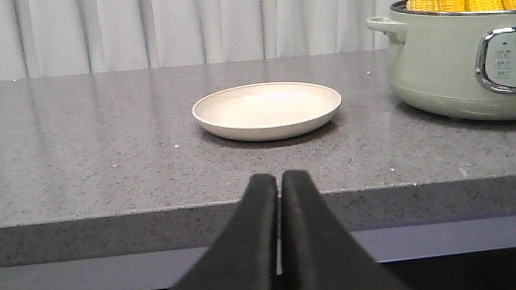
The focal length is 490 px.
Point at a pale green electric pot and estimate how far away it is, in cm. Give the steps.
Position in the image: (497, 63)
Endpoints: (485, 12), (492, 119)
Span in the image = sqrt((492 - 485)^2 + (119 - 12)^2) = 107 px
Actual span ≈ 12.0 cm
Depth = focal length * actual span / span in the image = 490 * 12.0 / 107 = 55.0 cm
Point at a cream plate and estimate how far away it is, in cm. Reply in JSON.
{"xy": [278, 110], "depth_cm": 67.0}
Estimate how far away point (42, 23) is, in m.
1.014
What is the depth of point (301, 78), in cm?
85.9
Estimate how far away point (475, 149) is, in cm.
51.1
